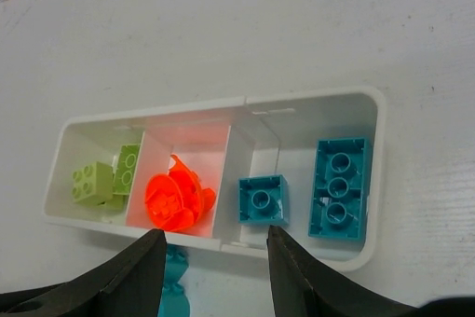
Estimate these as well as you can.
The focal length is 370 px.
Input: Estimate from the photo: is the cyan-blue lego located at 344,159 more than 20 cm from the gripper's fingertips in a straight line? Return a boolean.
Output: false
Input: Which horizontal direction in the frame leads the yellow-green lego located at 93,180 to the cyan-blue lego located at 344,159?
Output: right
